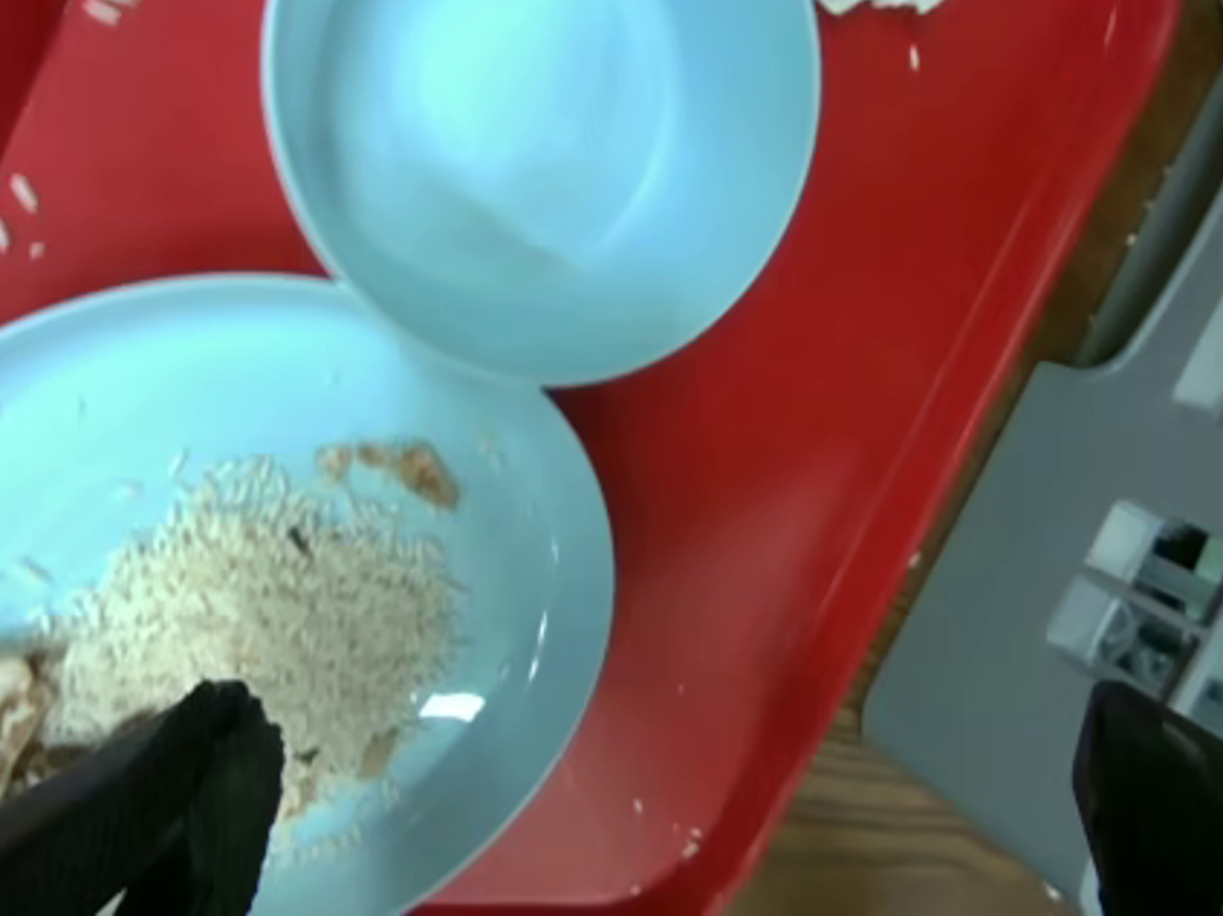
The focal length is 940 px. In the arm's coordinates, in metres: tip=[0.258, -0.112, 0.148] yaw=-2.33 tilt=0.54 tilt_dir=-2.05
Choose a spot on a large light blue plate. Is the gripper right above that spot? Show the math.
Large light blue plate: at (224, 368)
Where the gripper would land: (346, 360)
Gap right in the picture ≈ -0.026 m
Gap up in the picture ≈ 0.001 m
Picture right, in the arm's axes = (cos(yaw), sin(yaw)) = (cos(-2.33), sin(-2.33)) = (-0.688, -0.725)
Picture up, in the arm's axes = (-sin(yaw), cos(yaw)) = (0.725, -0.688)
Move = gap right · picture right + gap up · picture up = -0.026 · (-0.688, -0.725) + 0.001 · (0.725, -0.688) = (0.019, 0.018) m
New position = tip + move = (0.258, -0.112) + (0.019, 0.018) = (0.277, -0.094) m
Distance to move = √(0.019² + 0.018²) = 0.026 m
Lined up (within 0.02 m)? 0.026 ≥ 0.02, so no
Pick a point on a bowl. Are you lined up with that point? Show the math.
Bowl: at (545, 36)
Where the gripper would land: (346, 360)
Gap right in the picture ≈ 0.054 m
Gap up in the picture ≈ 0.074 m
Picture right, in the arm's axes = (cos(yaw), sin(yaw)) = (cos(-2.33), sin(-2.33)) = (-0.688, -0.725)
Picture up, in the arm's axes = (-sin(yaw), cos(yaw)) = (0.725, -0.688)
Move = gap right · picture right + gap up · picture up = 0.054 · (-0.688, -0.725) + 0.074 · (0.725, -0.688) = (0.016, -0.090) m
New position = tip + move = (0.258, -0.112) + (0.016, -0.090) = (0.274, -0.202) m
Distance to move = √(0.016² + (-0.090)²) = 0.091 m
Lined up (within 0.02 m)? 0.091 ≥ 0.02, so no
